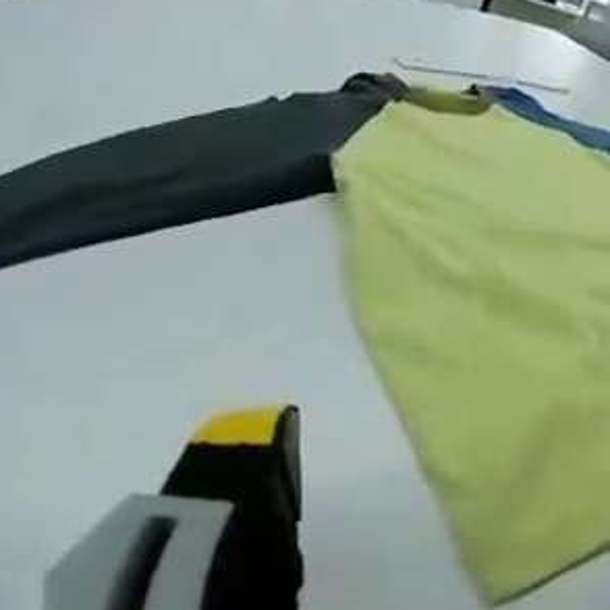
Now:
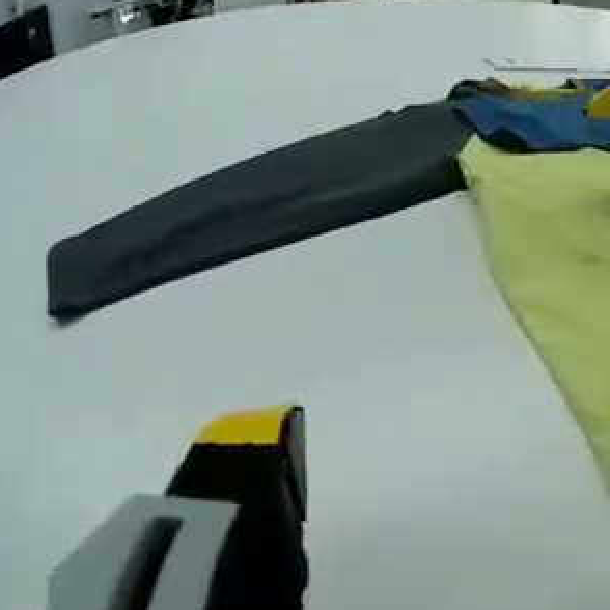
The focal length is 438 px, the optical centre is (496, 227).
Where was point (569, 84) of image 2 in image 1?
[472, 89]
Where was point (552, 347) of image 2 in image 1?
[404, 389]
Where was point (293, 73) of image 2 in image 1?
[191, 47]
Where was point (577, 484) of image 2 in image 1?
[423, 555]
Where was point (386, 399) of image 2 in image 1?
hidden
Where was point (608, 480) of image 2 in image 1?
[460, 552]
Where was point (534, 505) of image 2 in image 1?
[370, 576]
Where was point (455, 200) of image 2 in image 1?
[320, 203]
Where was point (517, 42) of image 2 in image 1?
[433, 44]
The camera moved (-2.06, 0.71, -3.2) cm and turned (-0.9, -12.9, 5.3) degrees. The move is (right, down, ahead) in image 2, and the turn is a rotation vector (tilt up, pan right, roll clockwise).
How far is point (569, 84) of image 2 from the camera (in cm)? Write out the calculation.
In image 1: (472, 89)
Lens distortion: too large to triangulate
Depth ≈ 51.0 cm
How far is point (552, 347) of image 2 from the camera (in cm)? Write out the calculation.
In image 1: (404, 389)
Lens distortion: too large to triangulate
Depth ≈ 20.6 cm
